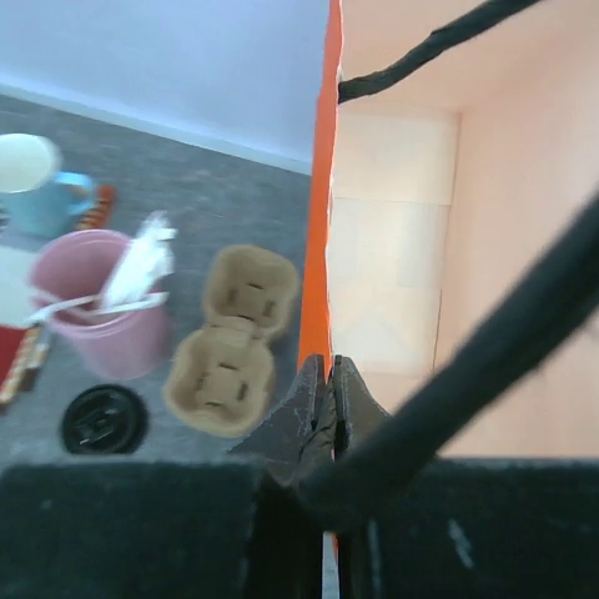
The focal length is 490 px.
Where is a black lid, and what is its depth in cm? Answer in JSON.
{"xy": [105, 421], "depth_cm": 51.2}
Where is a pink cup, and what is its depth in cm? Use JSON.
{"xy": [121, 348], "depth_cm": 48.1}
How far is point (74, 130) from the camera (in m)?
0.696
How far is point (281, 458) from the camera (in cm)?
7.6
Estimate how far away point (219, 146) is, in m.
0.731
